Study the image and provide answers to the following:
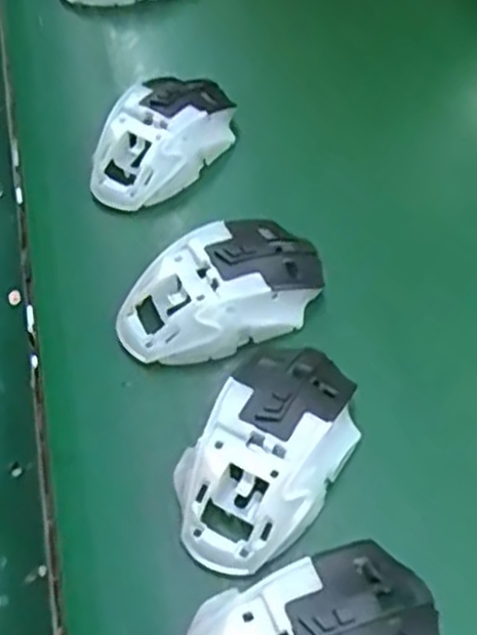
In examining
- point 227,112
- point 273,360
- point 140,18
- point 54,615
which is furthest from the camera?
point 140,18

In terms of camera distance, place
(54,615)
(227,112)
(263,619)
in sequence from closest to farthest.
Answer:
(263,619) → (54,615) → (227,112)

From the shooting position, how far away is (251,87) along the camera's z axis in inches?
24.38

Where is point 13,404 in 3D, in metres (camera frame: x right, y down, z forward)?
(-0.116, 0.045, 0.402)

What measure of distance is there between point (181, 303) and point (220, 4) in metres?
0.334

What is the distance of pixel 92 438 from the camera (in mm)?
404

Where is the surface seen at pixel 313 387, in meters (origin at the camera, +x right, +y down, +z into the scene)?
(0.036, 0.034, 0.379)

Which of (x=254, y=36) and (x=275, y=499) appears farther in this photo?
(x=254, y=36)

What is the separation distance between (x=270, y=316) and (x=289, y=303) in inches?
0.53

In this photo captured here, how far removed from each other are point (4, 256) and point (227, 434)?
188mm

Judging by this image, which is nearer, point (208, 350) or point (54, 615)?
point (54, 615)

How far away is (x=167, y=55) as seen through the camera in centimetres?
60.5

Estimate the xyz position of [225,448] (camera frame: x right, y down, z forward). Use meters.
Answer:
(-0.006, 0.059, 0.358)

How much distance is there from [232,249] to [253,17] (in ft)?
0.979

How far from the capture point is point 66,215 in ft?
1.566

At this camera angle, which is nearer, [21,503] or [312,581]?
[312,581]

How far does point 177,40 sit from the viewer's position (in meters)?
0.617

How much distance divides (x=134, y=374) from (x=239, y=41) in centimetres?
33.6

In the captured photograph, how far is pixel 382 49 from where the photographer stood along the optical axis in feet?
2.048

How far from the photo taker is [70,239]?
469 mm

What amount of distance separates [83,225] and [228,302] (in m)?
0.124

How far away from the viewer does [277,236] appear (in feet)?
1.451

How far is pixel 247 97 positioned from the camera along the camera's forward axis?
2.019 ft
